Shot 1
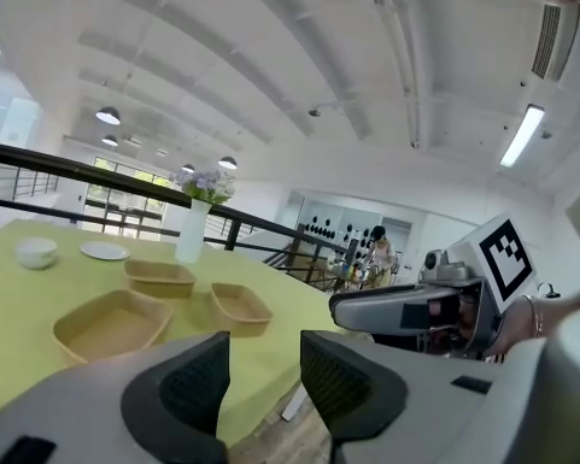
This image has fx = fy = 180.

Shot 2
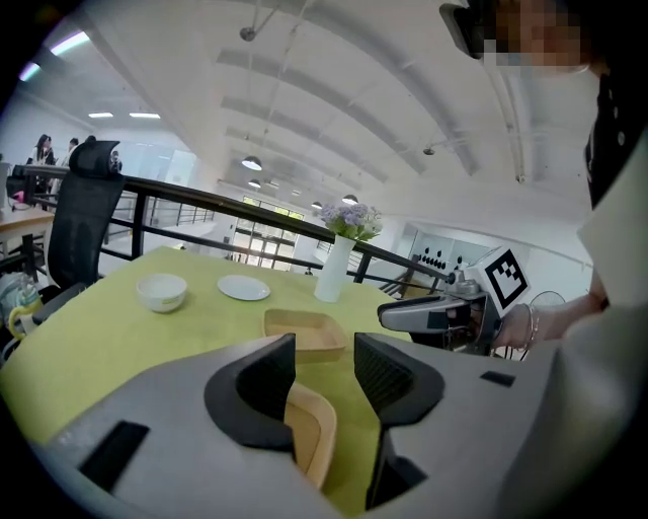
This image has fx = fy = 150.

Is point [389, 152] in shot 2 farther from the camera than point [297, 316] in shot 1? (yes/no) yes
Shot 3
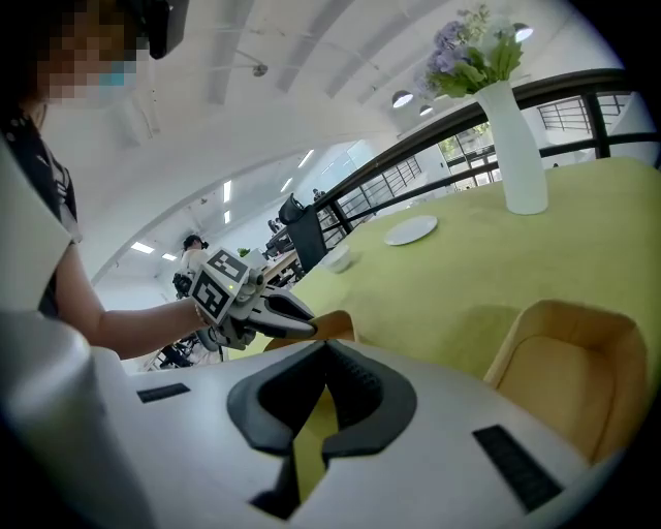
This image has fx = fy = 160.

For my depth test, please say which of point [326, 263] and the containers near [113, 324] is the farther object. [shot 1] point [326, 263]
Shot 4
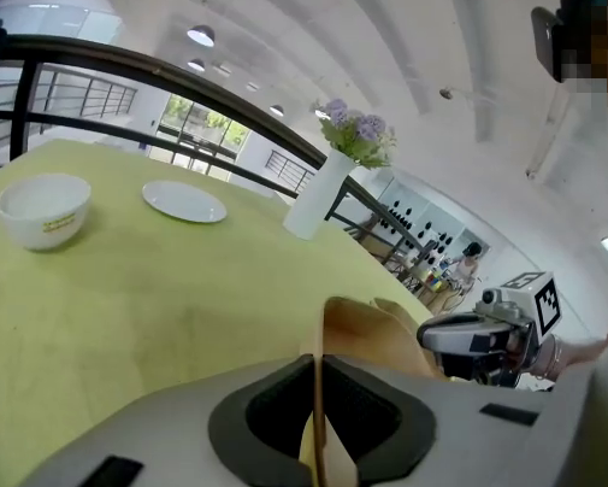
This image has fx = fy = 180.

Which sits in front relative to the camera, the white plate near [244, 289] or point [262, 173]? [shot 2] the white plate near [244, 289]
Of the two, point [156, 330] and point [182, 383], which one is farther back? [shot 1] point [156, 330]
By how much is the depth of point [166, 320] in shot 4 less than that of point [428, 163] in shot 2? 293.9 centimetres
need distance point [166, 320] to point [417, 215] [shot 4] approx. 582.0 centimetres
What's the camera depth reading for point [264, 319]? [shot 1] approx. 32.7 centimetres
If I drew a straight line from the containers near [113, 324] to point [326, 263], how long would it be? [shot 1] approx. 212.1 centimetres
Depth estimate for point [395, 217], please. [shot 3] approx. 57.1 centimetres
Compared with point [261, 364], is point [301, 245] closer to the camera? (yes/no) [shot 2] no
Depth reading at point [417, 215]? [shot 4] approx. 475.8 centimetres
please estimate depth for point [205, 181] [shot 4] approx. 44.7 centimetres
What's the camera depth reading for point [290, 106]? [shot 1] approx. 367.8 centimetres
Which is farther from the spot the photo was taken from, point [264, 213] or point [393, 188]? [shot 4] point [393, 188]
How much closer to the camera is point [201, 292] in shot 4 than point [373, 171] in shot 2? 422.5 centimetres
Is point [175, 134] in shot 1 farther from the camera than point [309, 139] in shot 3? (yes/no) yes
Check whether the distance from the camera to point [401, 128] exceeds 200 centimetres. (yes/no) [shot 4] yes
